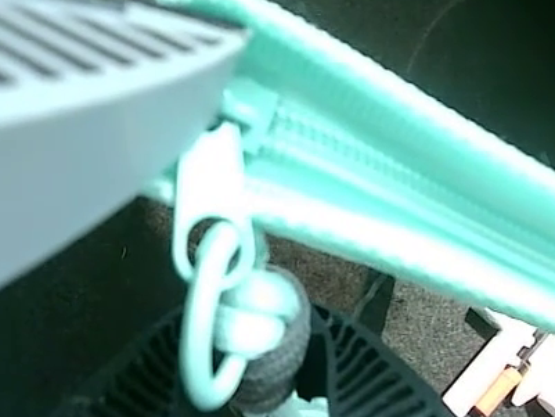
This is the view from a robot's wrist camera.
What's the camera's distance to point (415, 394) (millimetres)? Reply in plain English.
The z-distance from the camera to point (415, 394) is 98 mm.
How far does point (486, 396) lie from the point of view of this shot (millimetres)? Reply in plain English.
The camera is separated from point (486, 396) by 269 mm.
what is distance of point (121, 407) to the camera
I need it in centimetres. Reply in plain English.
In this image, the depth of point (121, 407) is roughly 9.4 cm.
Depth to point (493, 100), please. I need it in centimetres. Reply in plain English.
The camera sees point (493, 100) at a depth of 29.0 cm.
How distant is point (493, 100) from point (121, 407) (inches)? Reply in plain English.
The direct distance between point (121, 407) and point (493, 100) works out to 9.6 in.
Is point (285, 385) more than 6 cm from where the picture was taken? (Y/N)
Y
